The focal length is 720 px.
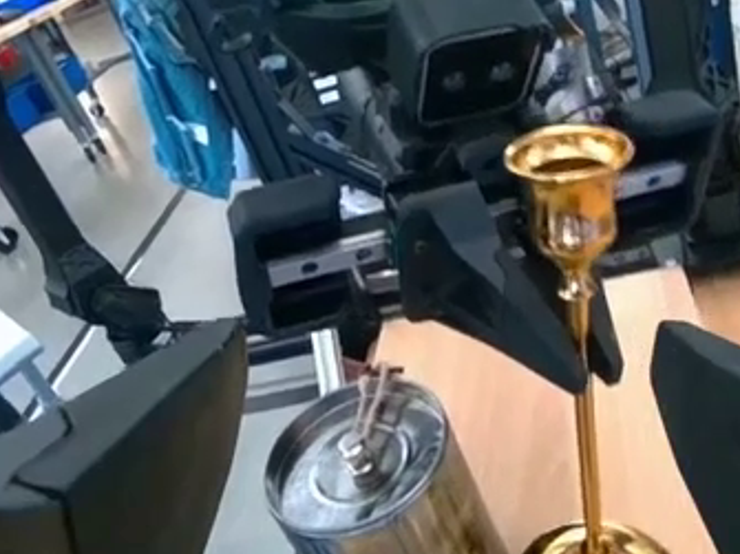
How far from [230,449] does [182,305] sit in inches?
107.68

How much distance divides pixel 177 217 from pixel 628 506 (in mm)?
3376

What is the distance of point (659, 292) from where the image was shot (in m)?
0.419

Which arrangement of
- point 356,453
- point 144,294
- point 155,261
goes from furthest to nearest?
point 155,261, point 144,294, point 356,453

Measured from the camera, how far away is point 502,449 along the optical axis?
36.7 centimetres

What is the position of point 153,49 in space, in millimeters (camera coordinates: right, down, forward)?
(-691, -728, 2262)

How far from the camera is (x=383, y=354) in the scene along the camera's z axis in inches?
18.26

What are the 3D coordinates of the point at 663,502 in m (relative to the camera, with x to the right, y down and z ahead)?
(0.127, 0.097, 0.312)

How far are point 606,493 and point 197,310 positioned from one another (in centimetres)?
246.6

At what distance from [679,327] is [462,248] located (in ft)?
0.407

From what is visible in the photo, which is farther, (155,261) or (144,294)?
(155,261)

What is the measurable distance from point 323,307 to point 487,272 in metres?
0.073

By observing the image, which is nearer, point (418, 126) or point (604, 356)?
point (604, 356)

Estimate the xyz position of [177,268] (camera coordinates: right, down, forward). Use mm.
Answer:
(-804, -41, 3035)

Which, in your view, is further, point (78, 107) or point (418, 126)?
point (78, 107)

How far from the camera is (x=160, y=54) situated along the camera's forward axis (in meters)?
2.282

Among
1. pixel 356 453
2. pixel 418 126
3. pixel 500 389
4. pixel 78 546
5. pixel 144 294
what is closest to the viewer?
pixel 78 546

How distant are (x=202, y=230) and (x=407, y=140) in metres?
3.125

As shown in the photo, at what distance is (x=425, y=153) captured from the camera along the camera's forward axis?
0.251 meters

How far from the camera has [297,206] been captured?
0.243 metres

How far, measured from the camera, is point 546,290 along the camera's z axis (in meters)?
0.223

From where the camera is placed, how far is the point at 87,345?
2.830 m

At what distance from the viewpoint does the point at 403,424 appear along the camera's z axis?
0.283 m
